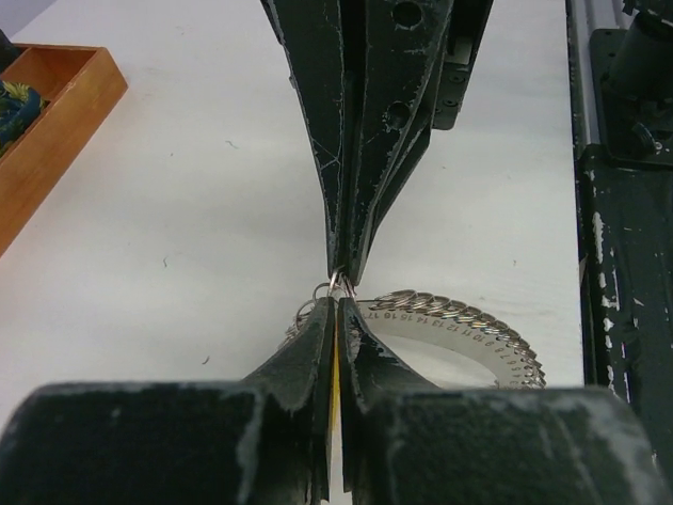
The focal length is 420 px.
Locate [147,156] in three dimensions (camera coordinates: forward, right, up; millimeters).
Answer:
(402, -182, 93)

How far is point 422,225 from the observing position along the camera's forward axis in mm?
326

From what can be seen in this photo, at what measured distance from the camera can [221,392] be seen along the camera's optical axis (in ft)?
0.110

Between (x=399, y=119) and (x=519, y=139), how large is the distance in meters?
0.283

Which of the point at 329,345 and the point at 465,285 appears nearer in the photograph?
the point at 329,345

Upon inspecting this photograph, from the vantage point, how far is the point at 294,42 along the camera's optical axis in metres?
0.121

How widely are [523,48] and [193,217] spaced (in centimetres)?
38.6

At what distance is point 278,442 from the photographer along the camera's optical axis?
0.134ft

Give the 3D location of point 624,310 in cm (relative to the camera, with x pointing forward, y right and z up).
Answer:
(27.1, 19.1, -3.8)

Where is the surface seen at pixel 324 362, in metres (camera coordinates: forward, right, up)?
(0.091, -0.003, -0.024)

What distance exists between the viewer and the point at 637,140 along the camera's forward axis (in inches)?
13.38

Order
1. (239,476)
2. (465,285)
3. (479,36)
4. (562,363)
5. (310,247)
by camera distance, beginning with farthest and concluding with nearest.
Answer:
1. (310,247)
2. (465,285)
3. (562,363)
4. (479,36)
5. (239,476)

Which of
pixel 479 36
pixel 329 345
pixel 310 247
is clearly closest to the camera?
pixel 329 345

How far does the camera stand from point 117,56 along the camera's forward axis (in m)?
0.510

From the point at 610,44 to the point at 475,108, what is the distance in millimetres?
164

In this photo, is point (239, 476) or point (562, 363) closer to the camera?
point (239, 476)

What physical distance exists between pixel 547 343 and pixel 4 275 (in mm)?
413

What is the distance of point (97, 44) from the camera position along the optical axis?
1.744 feet

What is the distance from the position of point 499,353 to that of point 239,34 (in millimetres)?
485

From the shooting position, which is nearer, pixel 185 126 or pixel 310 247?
pixel 310 247

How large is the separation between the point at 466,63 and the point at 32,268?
360 mm

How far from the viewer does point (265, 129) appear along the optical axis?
40.7 cm

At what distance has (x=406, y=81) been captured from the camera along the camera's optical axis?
122mm
